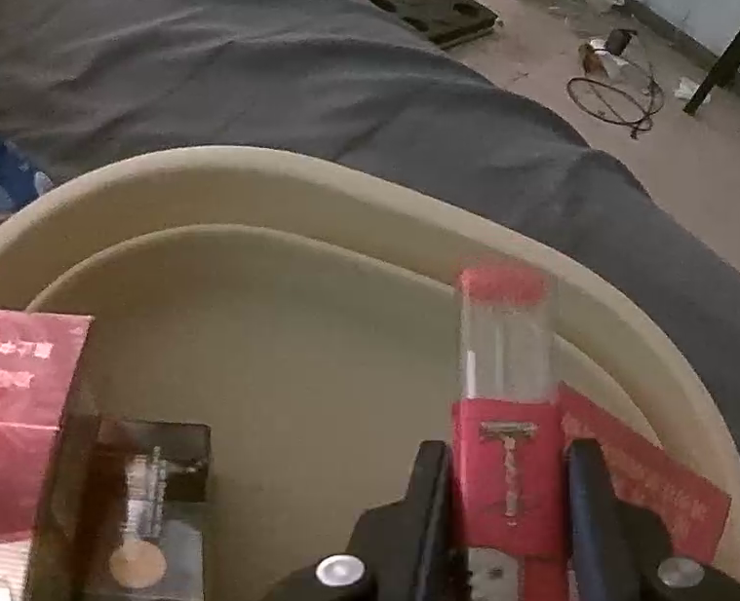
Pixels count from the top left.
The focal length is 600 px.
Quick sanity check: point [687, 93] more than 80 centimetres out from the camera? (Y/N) Y
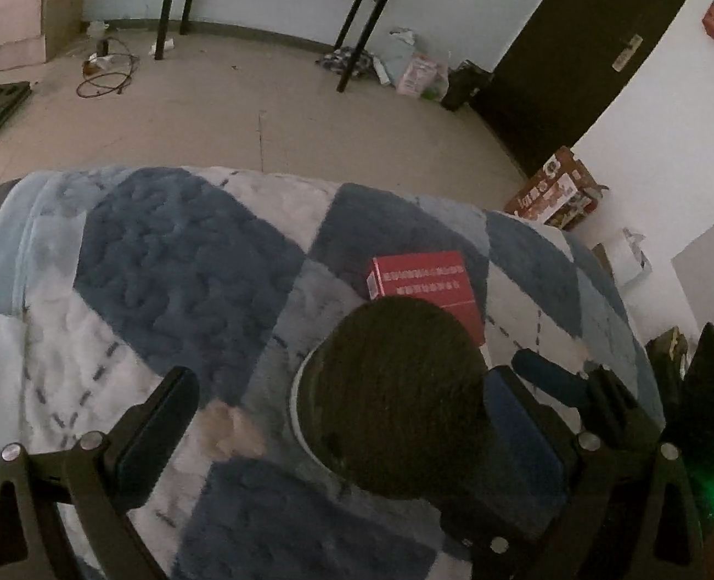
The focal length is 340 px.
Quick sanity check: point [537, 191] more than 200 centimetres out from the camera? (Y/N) N
